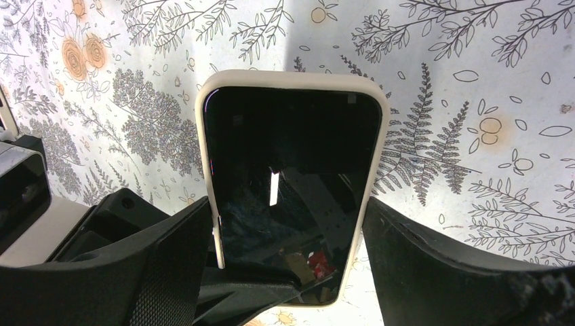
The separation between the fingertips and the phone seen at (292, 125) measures 5.0 cm.
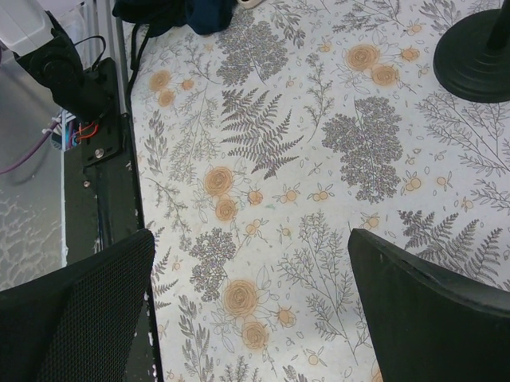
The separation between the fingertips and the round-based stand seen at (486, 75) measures 34.8 cm.
